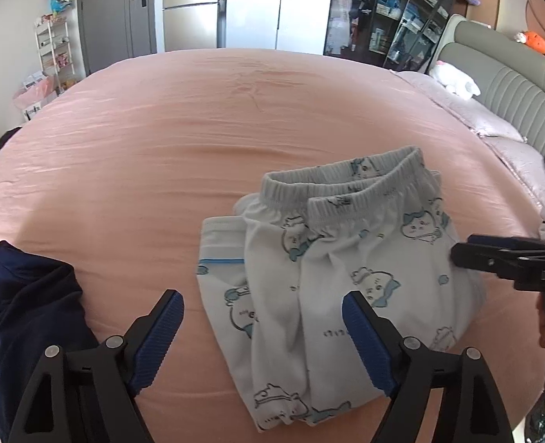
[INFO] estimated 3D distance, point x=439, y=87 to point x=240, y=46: 136 cm
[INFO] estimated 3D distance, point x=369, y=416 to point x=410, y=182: 19 cm
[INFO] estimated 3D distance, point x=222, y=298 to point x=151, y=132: 30 cm
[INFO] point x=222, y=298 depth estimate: 15 cm
